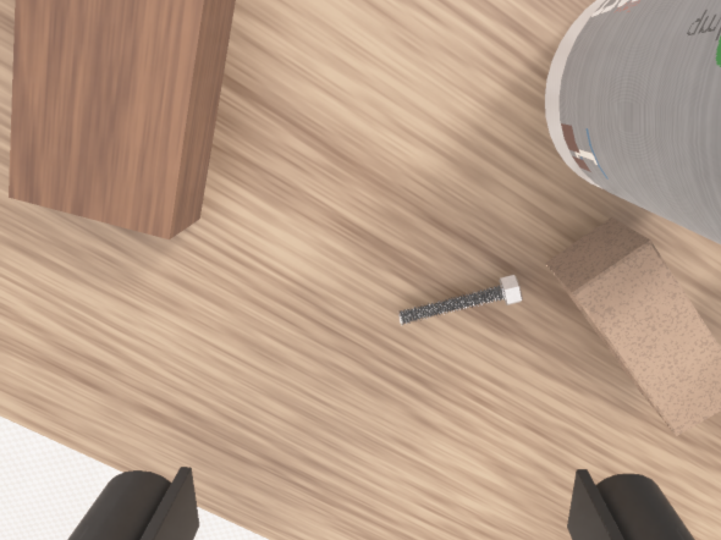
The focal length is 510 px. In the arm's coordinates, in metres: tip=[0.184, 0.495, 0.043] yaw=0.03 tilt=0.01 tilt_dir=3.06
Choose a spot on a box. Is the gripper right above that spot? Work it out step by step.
Box: pixel (648, 324)
Spot straight below the gripper: (388, 282)
Gap right in the picture ~ 0.080 m
Gap up in the picture ~ -0.001 m
Picture right, in the arm's axes = (cos(yaw), sin(yaw)) = (cos(0.03), sin(0.03)) = (1.000, 0.030)
Picture up, in the arm's axes = (-sin(yaw), cos(yaw)) = (-0.030, 1.000)
Move = gap right * picture right + gap up * picture up = 0.080 * (1.000, 0.030) + (-0.001) * (-0.030, 1.000) = (0.080, 0.001) m
New position = tip + move = (0.184, 0.495) + (0.080, 0.001) = (0.264, 0.496) m
Distance to move = sqrt(0.080**2 + 0.001**2) = 0.080 m
Lined up (within 0.02 m)? 0.080 >= 0.02, so no
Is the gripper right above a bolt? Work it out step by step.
Bolt: pixel (463, 302)
Spot straight below the gripper: (388, 282)
Gap right in the picture ~ 0.027 m
Gap up in the picture ~ -0.005 m
Picture right, in the arm's axes = (cos(yaw), sin(yaw)) = (cos(0.03), sin(0.03)) = (1.000, 0.030)
Picture up, in the arm's axes = (-sin(yaw), cos(yaw)) = (-0.030, 1.000)
Move = gap right * picture right + gap up * picture up = 0.027 * (1.000, 0.030) + (-0.005) * (-0.030, 1.000) = (0.027, -0.004) m
New position = tip + move = (0.184, 0.495) + (0.027, -0.004) = (0.211, 0.491) m
Distance to move = sqrt(0.027**2 + (-0.004)**2) = 0.027 m
Lined up (within 0.02 m)? 0.027 >= 0.02, so no
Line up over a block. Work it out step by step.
Block: pixel (117, 95)
Spot straight below the gripper: (388, 282)
Gap right in the picture ~ -0.074 m
Gap up in the picture ~ 0.064 m
Picture right, in the arm's axes = (cos(yaw), sin(yaw)) = (cos(0.03), sin(0.03)) = (1.000, 0.030)
Picture up, in the arm's axes = (-sin(yaw), cos(yaw)) = (-0.030, 1.000)
Move = gap right * picture right + gap up * picture up = -0.074 * (1.000, 0.030) + 0.064 * (-0.030, 1.000) = (-0.076, 0.062) m
New position = tip + move = (0.184, 0.495) + (-0.076, 0.062) = (0.108, 0.557) m
Distance to move = sqrt((-0.076)**2 + 0.062**2) = 0.098 m
Lined up before the move (within 0.02 m)? 0.098 >= 0.02, so no
